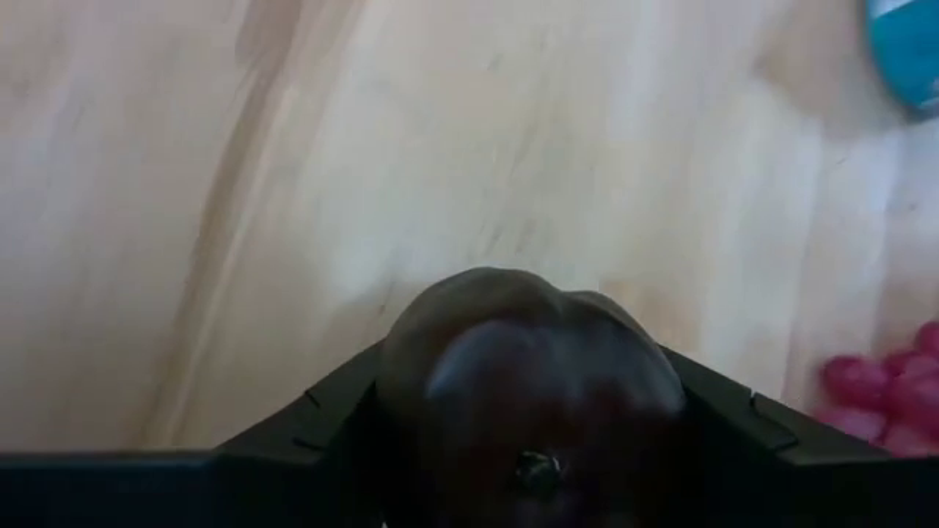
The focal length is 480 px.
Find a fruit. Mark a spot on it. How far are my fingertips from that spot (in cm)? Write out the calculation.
Where the fingertips would meet: pixel (517, 351), depth ≈ 11.0 cm
Fruit: pixel (856, 376), depth ≈ 16.2 cm
Ahead = object depth - fingertip depth = 16.2 - 11.0 = 5.2 cm
Right of the fingertips ≈ 12.2 cm
Down from the fingertips ≈ 1.8 cm
Distance = √(ahead² + right² + down²) = √(5.2² + 12.2² + 1.8²) = 13.4 cm
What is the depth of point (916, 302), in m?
0.205
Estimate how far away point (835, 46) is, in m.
0.195
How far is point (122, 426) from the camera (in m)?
0.096
